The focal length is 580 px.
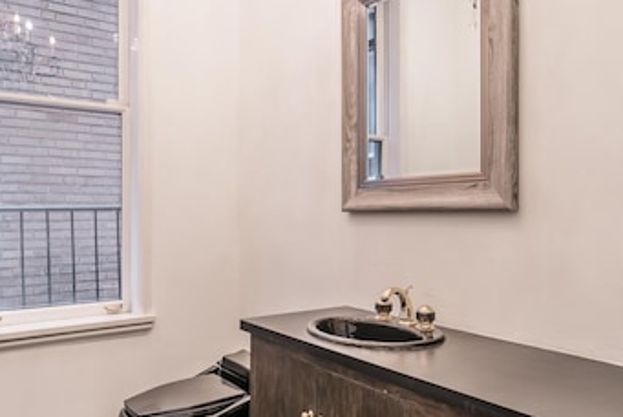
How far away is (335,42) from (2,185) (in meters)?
1.65

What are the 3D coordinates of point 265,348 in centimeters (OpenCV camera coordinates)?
(-16, 49, 203)

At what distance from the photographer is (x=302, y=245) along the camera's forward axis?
2716 millimetres

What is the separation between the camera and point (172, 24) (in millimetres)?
2949

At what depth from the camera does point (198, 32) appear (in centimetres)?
304

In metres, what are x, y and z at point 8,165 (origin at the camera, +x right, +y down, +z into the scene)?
(-1.40, -0.20, 2.67)

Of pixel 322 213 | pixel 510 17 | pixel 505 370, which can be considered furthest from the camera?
pixel 322 213

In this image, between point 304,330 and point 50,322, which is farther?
point 50,322

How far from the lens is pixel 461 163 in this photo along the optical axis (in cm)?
192

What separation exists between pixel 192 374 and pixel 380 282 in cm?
134

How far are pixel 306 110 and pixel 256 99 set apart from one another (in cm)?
46

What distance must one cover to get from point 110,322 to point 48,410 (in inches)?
18.0

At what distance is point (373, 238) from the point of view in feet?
7.55

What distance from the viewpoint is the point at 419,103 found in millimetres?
2104

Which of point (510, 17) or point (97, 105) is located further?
point (97, 105)

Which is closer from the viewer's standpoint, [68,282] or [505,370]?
[505,370]

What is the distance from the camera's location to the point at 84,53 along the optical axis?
113 inches

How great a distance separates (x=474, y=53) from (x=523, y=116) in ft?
0.95

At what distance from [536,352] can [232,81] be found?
2.16 meters

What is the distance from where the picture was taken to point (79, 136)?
9.36 feet

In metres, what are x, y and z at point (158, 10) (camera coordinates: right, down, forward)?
(-0.78, -1.01, 2.90)

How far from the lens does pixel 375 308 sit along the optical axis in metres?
2.16

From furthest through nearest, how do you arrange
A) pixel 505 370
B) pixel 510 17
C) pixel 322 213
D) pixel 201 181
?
pixel 201 181
pixel 322 213
pixel 510 17
pixel 505 370
